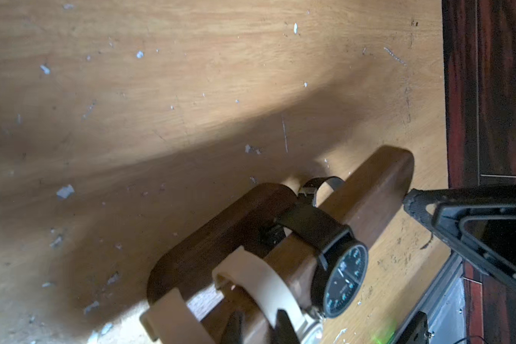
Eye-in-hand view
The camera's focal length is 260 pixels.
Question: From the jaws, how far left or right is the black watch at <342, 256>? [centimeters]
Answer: 4.3 centimetres right

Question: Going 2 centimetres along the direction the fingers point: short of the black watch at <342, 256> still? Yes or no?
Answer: yes

